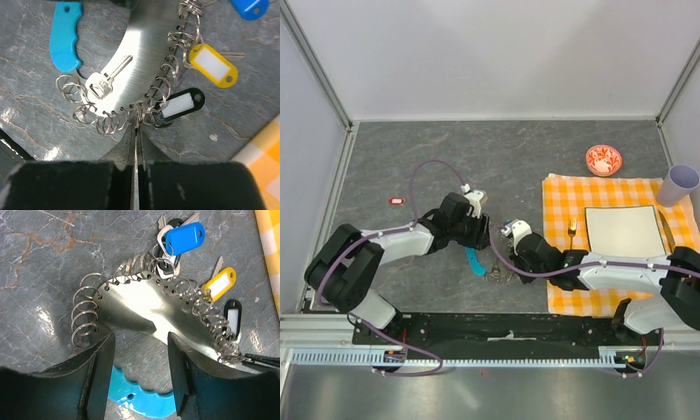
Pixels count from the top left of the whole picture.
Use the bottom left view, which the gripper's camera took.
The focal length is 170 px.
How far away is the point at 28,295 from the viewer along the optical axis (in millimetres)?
124

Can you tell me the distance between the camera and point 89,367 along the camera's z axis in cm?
8.1

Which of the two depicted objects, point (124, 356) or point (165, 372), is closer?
point (124, 356)

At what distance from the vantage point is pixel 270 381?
0.035 meters

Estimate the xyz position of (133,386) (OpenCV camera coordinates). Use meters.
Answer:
(-0.009, 0.069, 0.166)

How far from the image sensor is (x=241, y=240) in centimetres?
18.4

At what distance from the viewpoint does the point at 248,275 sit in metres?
0.197

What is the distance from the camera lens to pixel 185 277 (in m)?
0.168

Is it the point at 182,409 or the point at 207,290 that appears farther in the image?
the point at 207,290

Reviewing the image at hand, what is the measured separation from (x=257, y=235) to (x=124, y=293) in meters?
0.168

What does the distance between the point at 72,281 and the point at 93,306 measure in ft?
0.082

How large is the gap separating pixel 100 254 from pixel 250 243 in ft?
0.546

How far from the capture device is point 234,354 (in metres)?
0.199

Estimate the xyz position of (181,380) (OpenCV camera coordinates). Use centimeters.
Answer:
(2.2, 3.7, 9.7)

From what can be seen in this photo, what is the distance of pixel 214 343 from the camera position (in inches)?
7.51

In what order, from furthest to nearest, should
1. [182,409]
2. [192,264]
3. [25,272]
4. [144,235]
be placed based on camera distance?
[192,264] → [144,235] → [25,272] → [182,409]

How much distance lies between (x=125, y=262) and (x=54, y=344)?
89mm
